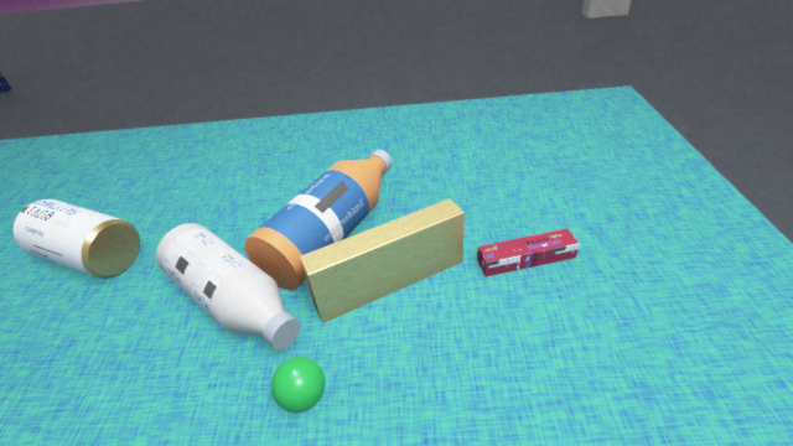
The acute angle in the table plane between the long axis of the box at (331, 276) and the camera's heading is 67°.
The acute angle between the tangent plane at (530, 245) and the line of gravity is 89°.
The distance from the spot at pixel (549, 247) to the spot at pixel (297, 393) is 0.276 m.
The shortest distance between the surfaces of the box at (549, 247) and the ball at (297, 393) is 0.186 m.
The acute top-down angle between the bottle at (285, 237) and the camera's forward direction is 35°.
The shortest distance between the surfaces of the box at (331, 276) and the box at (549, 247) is 0.015 m.
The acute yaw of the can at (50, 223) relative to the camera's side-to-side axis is 24°.
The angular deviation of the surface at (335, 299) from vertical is 0°.
